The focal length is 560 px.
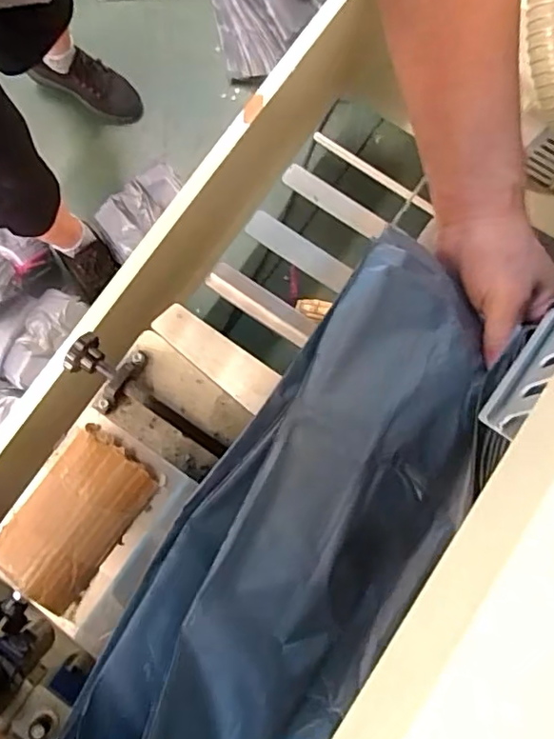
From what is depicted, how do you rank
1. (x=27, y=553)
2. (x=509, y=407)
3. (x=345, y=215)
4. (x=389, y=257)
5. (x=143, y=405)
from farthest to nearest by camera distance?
1. (x=345, y=215)
2. (x=143, y=405)
3. (x=27, y=553)
4. (x=389, y=257)
5. (x=509, y=407)

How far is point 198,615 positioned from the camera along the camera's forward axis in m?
0.288

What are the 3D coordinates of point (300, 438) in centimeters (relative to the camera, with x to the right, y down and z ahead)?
(1.1, 3.8, 30.8)

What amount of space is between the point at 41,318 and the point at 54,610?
2.066ft

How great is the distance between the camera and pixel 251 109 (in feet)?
2.345

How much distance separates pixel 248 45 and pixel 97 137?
0.364 m

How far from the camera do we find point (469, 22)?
0.343m

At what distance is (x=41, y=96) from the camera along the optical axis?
3.761 ft

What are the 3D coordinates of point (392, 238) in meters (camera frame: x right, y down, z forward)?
(0.066, -0.077, 0.344)

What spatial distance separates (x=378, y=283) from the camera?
33.8 centimetres

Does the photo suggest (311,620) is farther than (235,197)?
No

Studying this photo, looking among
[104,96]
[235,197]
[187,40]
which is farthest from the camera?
[187,40]

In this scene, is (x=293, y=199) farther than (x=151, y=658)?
Yes

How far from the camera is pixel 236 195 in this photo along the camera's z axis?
98.9 cm

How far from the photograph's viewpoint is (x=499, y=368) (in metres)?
0.333

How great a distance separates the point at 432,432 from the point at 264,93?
56.1 centimetres

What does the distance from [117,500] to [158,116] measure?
96.8cm

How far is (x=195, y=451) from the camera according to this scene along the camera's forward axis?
1.936ft

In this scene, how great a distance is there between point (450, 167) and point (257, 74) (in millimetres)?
939

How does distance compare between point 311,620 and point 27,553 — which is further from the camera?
point 27,553

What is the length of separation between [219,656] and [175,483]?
0.747 ft

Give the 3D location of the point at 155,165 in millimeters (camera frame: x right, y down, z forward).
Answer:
(-245, -402, 1095)

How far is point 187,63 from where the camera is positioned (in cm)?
124.4
